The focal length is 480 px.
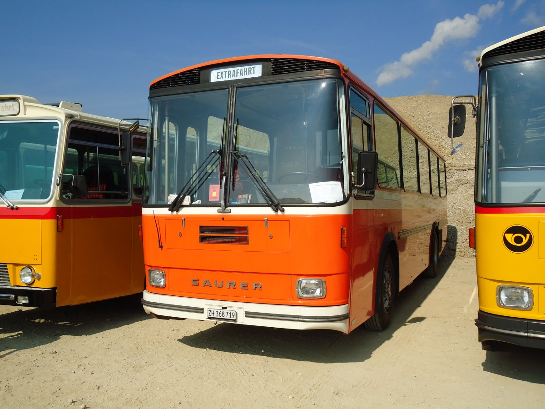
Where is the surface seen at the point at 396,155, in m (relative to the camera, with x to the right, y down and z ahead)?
(1.89, -0.74, 7.32)

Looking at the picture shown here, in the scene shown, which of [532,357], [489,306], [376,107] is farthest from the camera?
[376,107]

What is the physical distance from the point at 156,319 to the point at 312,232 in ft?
12.4

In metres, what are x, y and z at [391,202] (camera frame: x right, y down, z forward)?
(1.66, -0.02, 6.73)

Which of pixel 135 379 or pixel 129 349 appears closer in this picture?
pixel 135 379

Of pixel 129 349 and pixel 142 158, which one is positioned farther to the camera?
pixel 142 158

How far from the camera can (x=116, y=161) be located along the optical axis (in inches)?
291

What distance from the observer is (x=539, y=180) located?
4340 millimetres

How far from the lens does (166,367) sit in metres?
5.10

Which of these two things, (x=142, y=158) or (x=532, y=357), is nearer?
(x=532, y=357)

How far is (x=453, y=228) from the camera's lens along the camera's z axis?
15461 mm

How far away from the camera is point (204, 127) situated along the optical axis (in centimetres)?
543

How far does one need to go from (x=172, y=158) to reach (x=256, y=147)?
108cm

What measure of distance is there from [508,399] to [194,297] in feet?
10.5

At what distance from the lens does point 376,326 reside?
20.6 ft

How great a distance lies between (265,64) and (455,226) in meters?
12.1

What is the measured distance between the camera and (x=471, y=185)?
55.2 feet

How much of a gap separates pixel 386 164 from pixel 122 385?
14.1 ft

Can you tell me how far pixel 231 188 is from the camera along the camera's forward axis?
5129mm

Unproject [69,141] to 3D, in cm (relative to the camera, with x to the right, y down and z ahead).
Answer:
(-273, -85, 646)

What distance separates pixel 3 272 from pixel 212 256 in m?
3.12

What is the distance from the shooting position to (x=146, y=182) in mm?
5797

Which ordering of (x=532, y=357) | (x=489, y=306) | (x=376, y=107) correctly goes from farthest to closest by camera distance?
(x=376, y=107)
(x=532, y=357)
(x=489, y=306)
